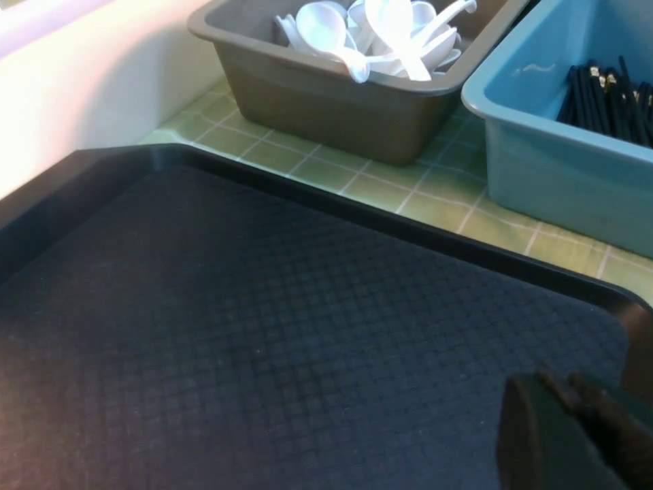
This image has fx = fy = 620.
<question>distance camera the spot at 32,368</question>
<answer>Depth: 35.8 centimetres.</answer>
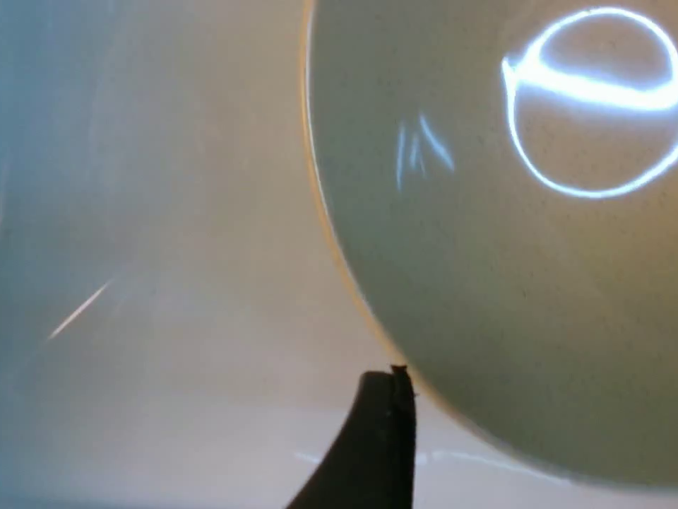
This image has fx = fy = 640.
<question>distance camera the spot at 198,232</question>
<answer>Depth: 22.9 centimetres.</answer>
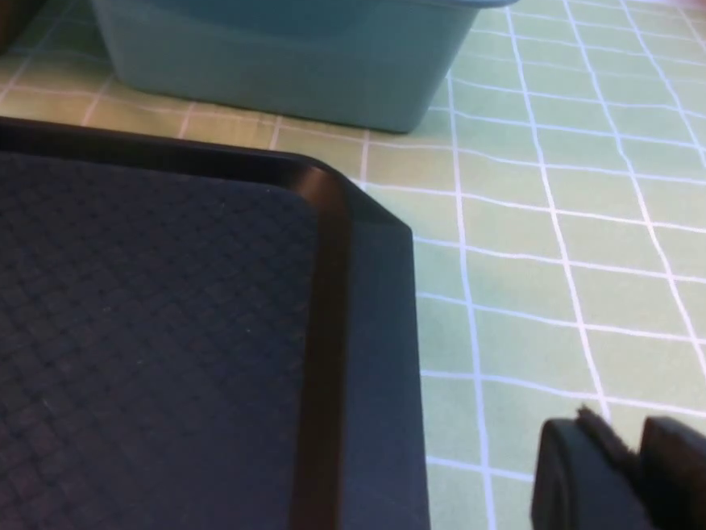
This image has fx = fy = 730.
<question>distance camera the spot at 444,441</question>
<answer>Depth: 26.2 centimetres.</answer>
